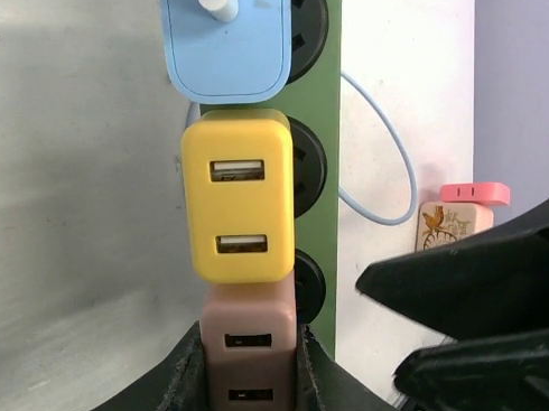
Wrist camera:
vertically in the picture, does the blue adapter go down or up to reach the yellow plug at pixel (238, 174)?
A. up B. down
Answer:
B
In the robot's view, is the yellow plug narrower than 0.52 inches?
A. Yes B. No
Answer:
B
